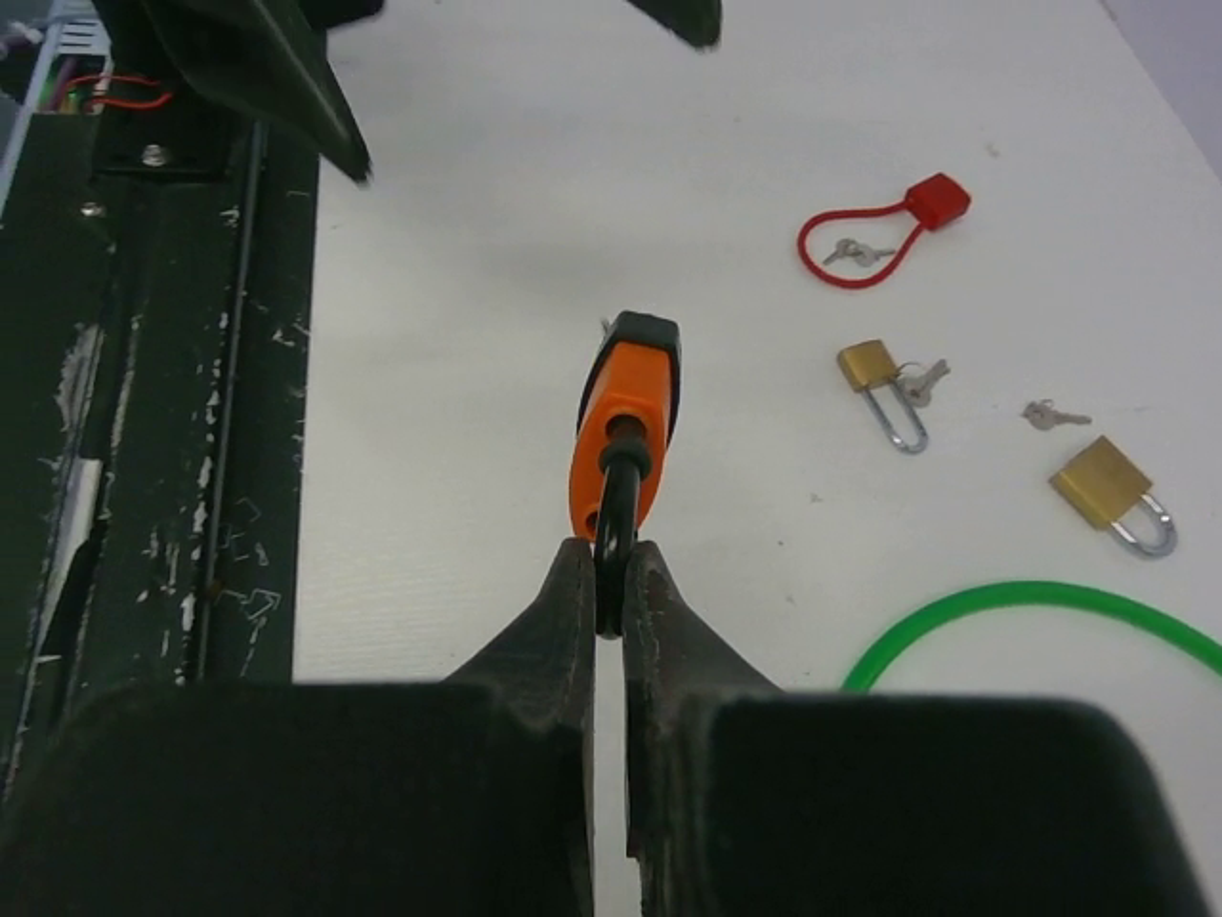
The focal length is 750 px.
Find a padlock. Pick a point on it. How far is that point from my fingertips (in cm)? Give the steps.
Where the fingertips would meet: at (614, 560), depth ≈ 14.9 cm
Padlock: at (1096, 482), depth ≈ 42.4 cm
Ahead = object depth - fingertip depth = 42.4 - 14.9 = 27.5 cm
Right of the fingertips ≈ 27.5 cm
Down from the fingertips ≈ -1.0 cm
Distance = sqrt(ahead^2 + right^2 + down^2) = sqrt(27.5^2 + 27.5^2 + (-1.0)^2) = 38.9 cm
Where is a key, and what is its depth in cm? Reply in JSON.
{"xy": [919, 386], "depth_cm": 45.0}
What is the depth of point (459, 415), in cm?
39.9
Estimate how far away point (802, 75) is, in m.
0.582
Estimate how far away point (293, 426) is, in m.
0.398
